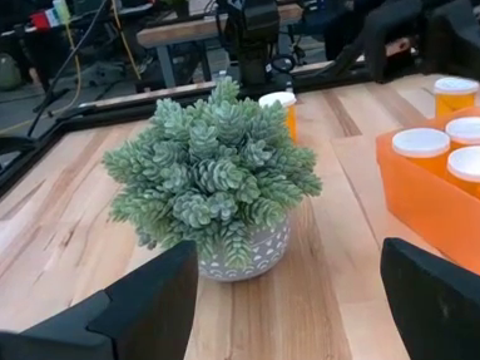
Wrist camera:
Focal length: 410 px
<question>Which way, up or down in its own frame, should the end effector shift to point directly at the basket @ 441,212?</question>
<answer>down</answer>
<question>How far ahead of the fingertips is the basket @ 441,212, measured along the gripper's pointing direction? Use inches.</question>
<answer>about 7.1 inches</answer>
